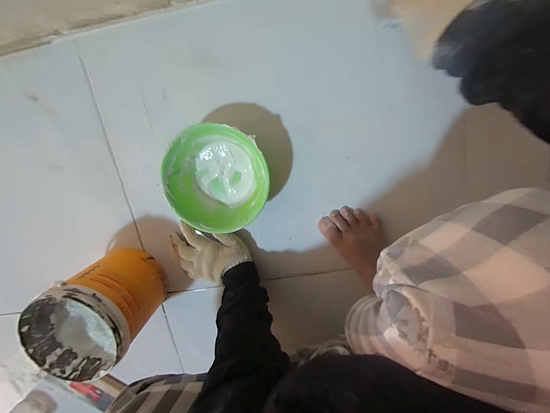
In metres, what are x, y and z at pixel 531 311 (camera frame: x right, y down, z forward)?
(0.115, 0.047, 0.115)

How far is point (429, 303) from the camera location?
15.8 cm

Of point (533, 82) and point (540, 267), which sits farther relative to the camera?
point (533, 82)

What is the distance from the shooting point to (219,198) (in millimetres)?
469

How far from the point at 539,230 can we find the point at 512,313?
0.142ft

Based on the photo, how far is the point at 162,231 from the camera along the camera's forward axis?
54.6cm

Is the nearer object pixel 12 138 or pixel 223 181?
pixel 223 181

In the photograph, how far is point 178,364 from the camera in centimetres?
58.5

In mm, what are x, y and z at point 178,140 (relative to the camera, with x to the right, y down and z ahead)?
(-147, -100, 392)

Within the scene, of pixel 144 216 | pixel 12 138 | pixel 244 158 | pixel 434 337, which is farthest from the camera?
pixel 12 138

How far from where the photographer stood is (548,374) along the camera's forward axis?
11.4 centimetres

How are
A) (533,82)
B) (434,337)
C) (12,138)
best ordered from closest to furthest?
(434,337), (533,82), (12,138)

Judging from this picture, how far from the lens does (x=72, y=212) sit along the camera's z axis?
3.795 feet

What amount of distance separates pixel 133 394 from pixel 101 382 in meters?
0.423

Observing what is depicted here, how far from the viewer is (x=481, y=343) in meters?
0.134

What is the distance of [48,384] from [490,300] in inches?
36.38

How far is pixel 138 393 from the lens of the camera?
1.127ft

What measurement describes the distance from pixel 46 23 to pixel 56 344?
19.83 inches

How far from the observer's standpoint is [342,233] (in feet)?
1.501

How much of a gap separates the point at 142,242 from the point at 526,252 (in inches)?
21.86

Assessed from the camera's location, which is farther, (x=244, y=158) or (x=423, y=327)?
(x=244, y=158)

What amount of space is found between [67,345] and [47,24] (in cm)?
50.6

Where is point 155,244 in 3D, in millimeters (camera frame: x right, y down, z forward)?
(-250, 78, 538)
